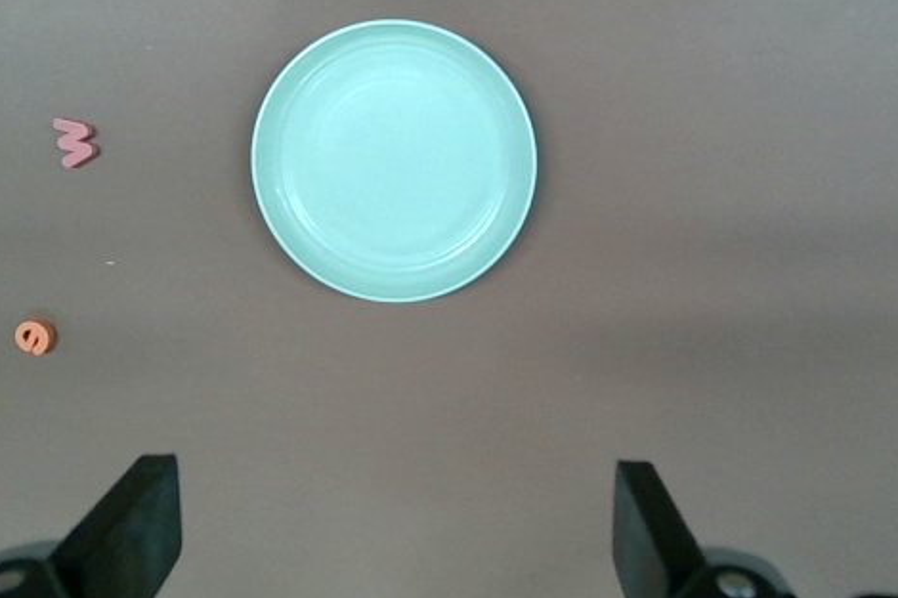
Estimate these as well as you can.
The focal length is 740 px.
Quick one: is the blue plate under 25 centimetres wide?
yes

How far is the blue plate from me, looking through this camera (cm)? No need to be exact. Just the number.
53

